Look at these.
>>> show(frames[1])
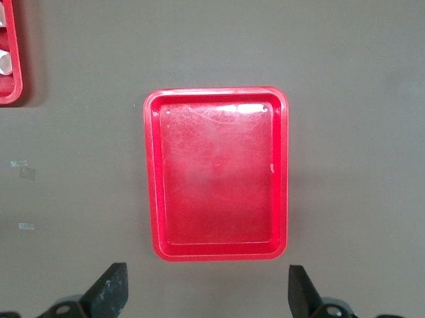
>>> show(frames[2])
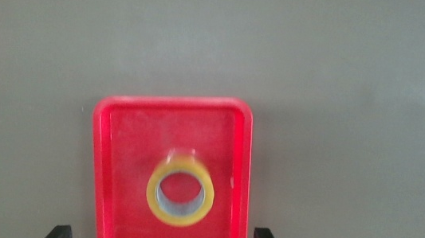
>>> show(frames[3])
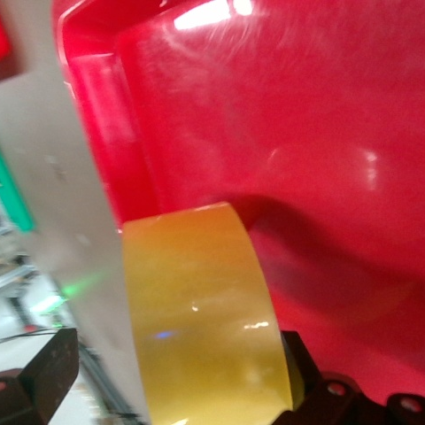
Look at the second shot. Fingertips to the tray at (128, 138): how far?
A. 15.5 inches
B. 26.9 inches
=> A
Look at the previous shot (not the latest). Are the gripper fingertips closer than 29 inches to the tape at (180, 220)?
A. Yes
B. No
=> A
